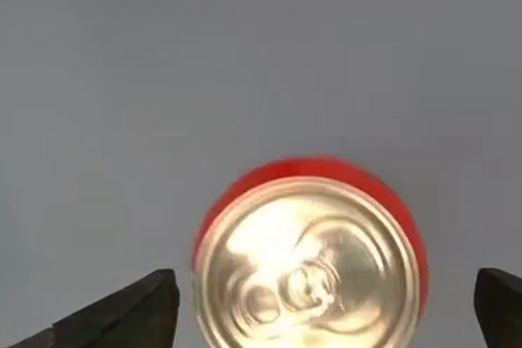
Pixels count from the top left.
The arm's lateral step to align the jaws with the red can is 4 millimeters left.
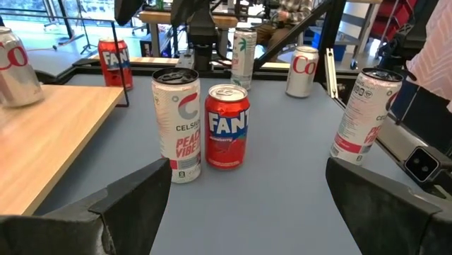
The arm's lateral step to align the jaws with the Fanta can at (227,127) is 11 millimeters left.
